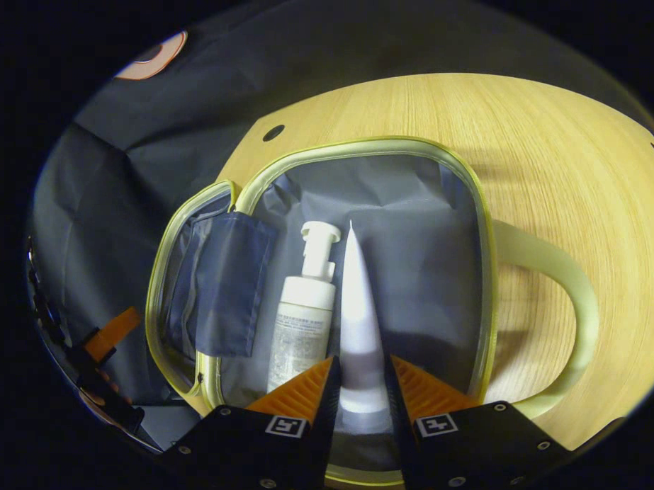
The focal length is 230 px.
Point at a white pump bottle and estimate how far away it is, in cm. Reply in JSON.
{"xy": [302, 318], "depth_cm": 16.0}
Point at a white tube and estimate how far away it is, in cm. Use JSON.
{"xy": [358, 318], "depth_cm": 14.9}
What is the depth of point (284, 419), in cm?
6.4
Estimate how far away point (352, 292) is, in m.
0.159
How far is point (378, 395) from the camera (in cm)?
12.2
